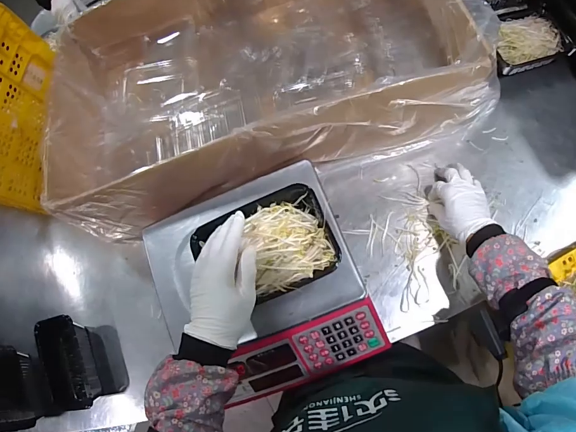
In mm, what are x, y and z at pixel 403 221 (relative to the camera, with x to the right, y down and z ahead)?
(189, 10, 622)

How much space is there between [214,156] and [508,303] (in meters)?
0.42

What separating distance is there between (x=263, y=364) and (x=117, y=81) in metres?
0.68

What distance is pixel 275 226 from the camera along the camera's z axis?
490 mm

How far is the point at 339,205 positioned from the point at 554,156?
0.42 metres

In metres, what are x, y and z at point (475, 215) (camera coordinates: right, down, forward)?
(0.267, 0.003, 0.515)

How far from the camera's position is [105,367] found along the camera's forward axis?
675mm

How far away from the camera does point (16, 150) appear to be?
2.051ft

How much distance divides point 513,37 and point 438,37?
0.16m

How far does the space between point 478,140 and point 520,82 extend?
16.9cm

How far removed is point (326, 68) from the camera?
0.67m

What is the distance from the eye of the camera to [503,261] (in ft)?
1.36

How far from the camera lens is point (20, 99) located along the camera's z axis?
623mm

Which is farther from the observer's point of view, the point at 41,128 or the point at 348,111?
the point at 41,128

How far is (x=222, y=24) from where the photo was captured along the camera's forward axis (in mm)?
801

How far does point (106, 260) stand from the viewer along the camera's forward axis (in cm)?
74.4

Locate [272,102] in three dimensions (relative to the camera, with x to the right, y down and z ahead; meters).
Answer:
(-0.031, -0.198, 0.667)

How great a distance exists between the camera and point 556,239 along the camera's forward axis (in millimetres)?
559

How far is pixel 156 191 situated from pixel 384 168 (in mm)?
383
